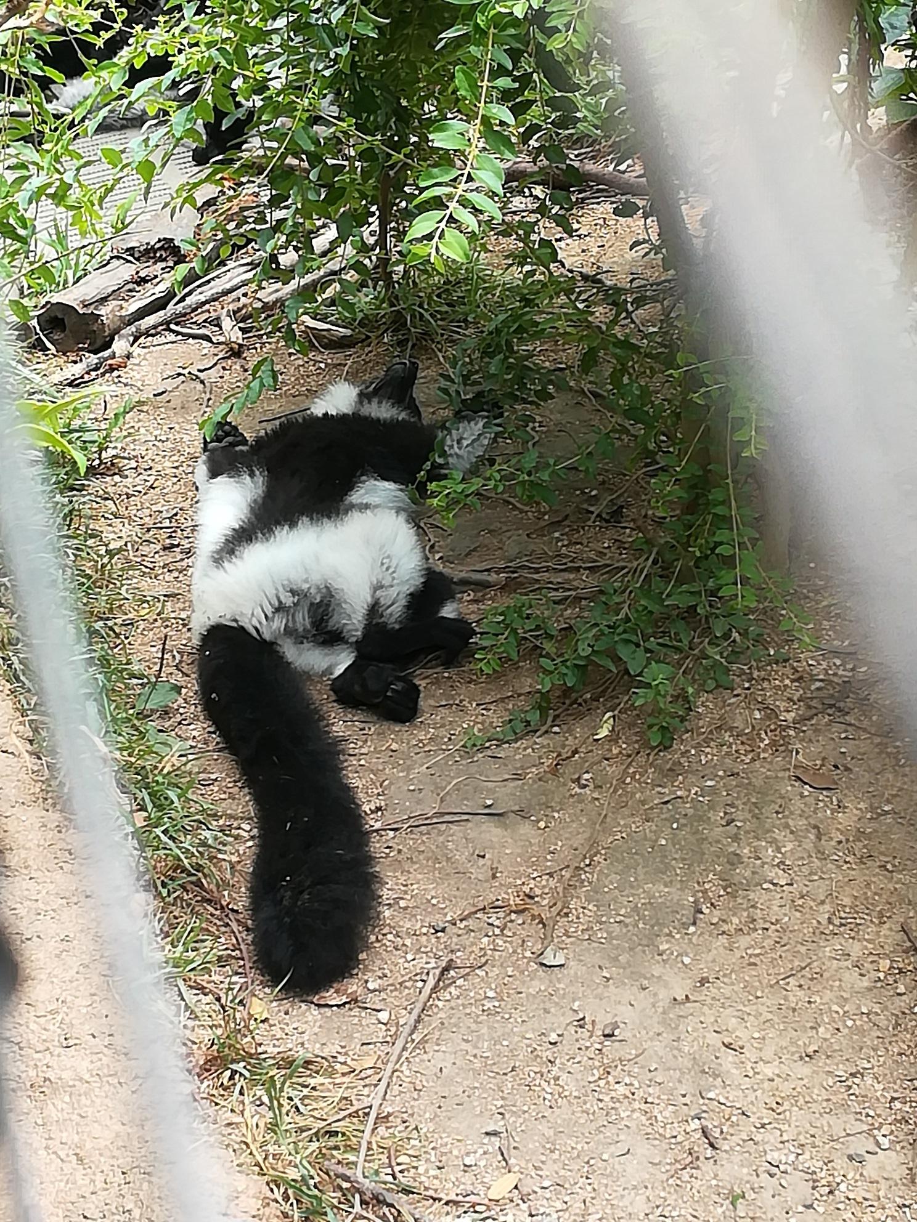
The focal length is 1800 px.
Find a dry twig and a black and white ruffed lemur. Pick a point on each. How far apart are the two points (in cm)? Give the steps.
Dry twig: pixel (397, 1057), depth ≈ 197.0 cm
Black and white ruffed lemur: pixel (324, 619), depth ≈ 250.1 cm
Gap across the image ≈ 49.1 cm
Depth gap = 250.1 - 197.0 = 53.1 cm
Straight-line distance = √(gap across the image² + depth gap²) = √(49.1² + 53.1²) = 72.3 cm
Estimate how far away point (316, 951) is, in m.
2.02
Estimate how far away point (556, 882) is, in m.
2.12
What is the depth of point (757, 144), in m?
1.79
